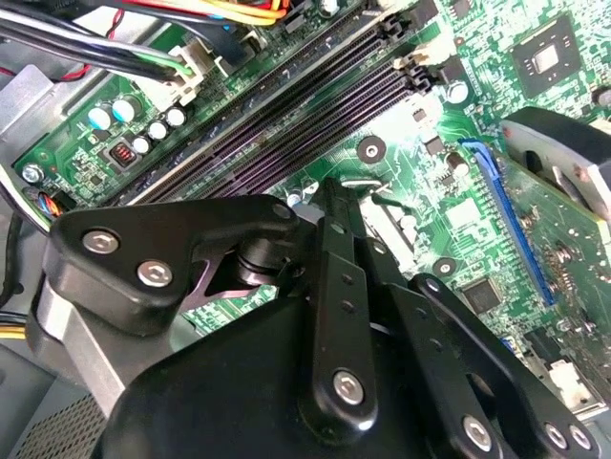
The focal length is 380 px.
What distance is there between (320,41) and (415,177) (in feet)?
0.228

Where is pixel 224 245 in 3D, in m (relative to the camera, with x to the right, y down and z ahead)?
(-0.021, 0.005, 0.098)

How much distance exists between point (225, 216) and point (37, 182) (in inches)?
4.17

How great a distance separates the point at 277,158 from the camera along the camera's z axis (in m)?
0.152

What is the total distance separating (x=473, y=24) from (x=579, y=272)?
9.3cm

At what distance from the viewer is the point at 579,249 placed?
114 mm

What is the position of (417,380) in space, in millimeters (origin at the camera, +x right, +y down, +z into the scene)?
(23, 31, 76)

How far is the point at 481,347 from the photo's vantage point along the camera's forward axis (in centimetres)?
10.1

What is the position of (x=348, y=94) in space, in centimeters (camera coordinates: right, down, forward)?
(1.6, -4.9, 13.9)

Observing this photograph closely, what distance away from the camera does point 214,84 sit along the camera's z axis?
14.0cm

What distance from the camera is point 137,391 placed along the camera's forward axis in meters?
0.055

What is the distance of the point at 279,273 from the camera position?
0.373 ft

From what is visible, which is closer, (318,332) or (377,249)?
(318,332)

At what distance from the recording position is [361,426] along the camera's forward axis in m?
0.060

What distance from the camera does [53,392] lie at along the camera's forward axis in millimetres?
207

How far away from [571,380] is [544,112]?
0.518ft

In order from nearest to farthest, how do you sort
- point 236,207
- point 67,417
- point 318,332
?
point 318,332 < point 236,207 < point 67,417

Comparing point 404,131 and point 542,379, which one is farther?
point 542,379

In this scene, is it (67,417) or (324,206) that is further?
(67,417)

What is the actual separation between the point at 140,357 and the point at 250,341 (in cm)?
2.0

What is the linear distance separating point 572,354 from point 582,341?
0.102 ft

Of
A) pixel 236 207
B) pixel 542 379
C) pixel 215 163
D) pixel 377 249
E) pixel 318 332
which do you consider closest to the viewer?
pixel 318 332

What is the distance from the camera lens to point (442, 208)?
0.564ft
